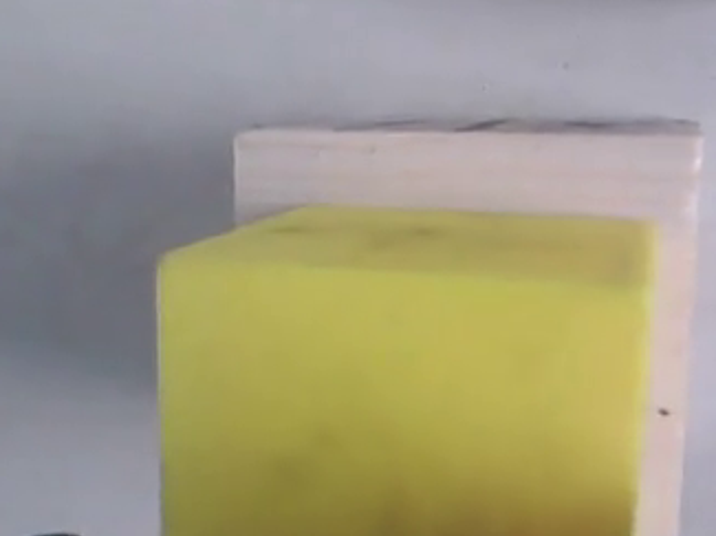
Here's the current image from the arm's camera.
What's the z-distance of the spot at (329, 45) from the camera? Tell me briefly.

About 10.6 inches.

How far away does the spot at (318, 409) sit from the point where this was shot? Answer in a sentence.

Its depth is about 5.1 inches.

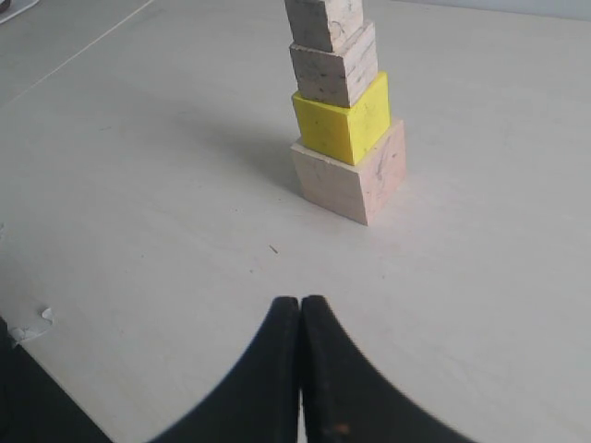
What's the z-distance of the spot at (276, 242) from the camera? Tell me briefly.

About 18.7 inches.

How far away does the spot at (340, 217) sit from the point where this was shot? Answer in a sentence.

Its depth is about 18.7 inches.

